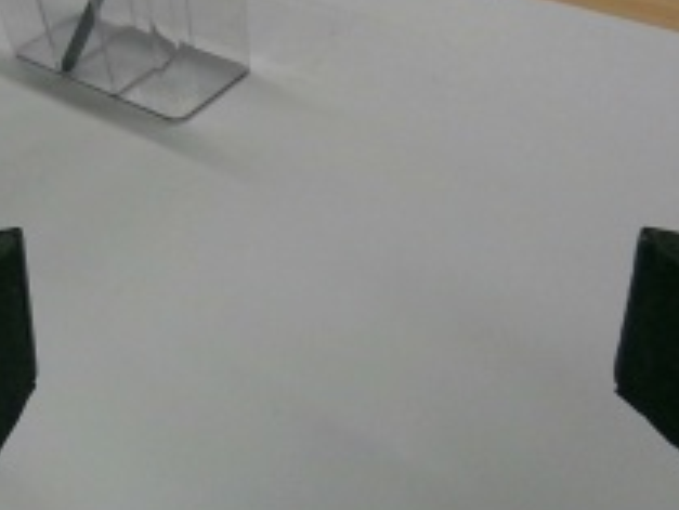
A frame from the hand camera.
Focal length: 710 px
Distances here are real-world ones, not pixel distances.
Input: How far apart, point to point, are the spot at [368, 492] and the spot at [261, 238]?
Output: Roughly 108mm
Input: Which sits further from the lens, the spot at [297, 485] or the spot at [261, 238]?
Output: The spot at [261, 238]
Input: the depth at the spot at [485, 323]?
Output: Roughly 248mm
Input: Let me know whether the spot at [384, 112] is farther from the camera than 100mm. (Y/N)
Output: Y
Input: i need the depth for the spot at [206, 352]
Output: Roughly 236mm
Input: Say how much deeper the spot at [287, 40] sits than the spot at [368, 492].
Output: Roughly 174mm
